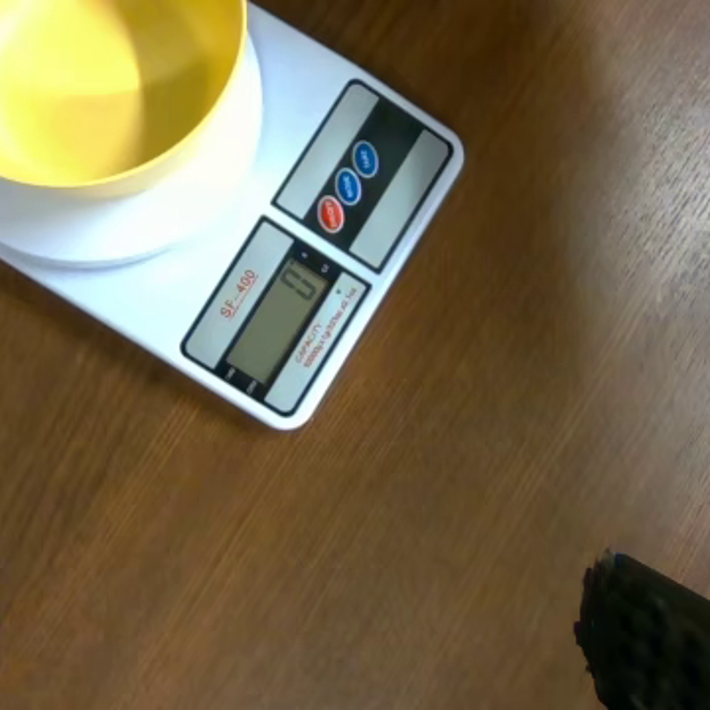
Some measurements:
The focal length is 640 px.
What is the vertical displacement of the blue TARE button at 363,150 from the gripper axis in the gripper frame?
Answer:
Up by 3.0 cm.
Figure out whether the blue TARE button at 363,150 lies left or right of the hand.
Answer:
Right.
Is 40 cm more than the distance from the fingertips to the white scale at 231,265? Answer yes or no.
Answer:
Yes.
